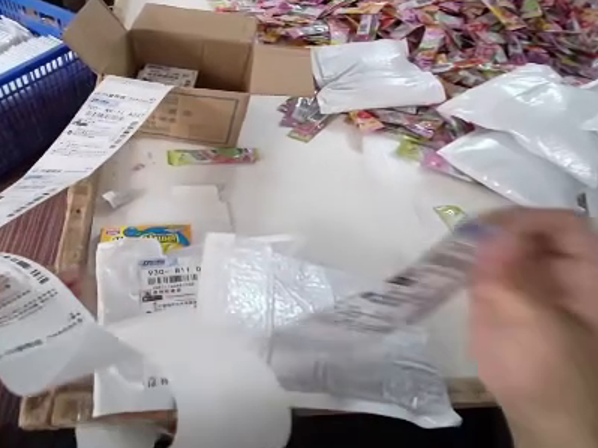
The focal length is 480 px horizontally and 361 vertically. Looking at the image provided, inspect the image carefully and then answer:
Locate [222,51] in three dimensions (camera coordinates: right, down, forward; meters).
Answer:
(-0.097, -0.301, 0.586)

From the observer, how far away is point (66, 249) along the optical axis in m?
0.460

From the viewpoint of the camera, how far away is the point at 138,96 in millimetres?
461

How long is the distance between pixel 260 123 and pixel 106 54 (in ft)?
0.809

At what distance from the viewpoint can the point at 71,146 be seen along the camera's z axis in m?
0.426

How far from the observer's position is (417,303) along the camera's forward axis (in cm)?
26.5

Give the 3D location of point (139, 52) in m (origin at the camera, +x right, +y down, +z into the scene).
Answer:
(-0.215, -0.305, 0.582)

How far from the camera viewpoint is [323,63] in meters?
0.708

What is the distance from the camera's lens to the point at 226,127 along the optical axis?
55.6 cm

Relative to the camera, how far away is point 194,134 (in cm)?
57.0

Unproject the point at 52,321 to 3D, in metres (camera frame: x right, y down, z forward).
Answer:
(-0.174, 0.091, 0.343)

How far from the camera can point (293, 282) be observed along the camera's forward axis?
442mm

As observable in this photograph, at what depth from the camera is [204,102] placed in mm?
511
